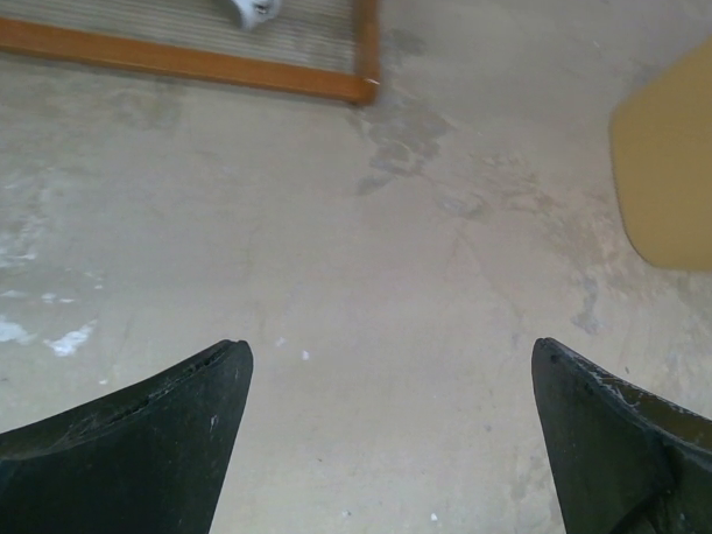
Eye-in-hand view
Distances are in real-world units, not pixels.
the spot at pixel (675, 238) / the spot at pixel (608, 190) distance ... 86 mm
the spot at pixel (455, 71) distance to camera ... 478 mm
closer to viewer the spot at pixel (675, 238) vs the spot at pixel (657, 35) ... the spot at pixel (675, 238)
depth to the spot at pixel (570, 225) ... 480 mm
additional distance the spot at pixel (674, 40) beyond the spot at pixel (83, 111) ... 191 mm
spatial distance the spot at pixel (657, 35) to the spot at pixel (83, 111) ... 615 mm
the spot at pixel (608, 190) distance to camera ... 501 mm
